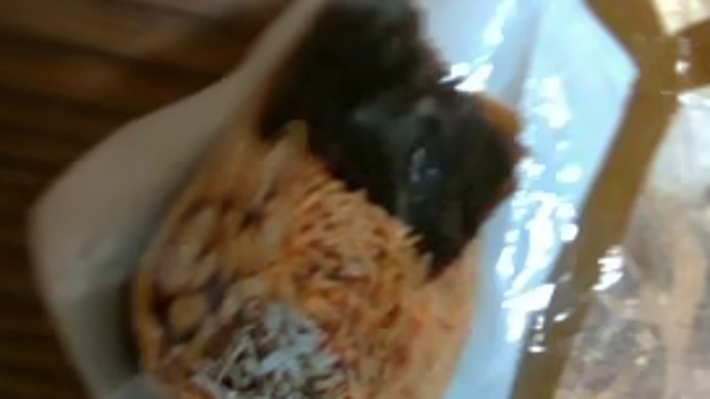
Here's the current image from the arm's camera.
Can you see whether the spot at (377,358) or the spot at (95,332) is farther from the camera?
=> the spot at (95,332)
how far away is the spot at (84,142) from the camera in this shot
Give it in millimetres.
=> 93 mm
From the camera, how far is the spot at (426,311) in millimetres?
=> 69 mm
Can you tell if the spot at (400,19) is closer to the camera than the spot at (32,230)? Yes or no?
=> yes
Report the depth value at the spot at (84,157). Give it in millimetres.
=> 93 mm
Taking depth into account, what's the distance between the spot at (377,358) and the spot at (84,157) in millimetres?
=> 44 mm
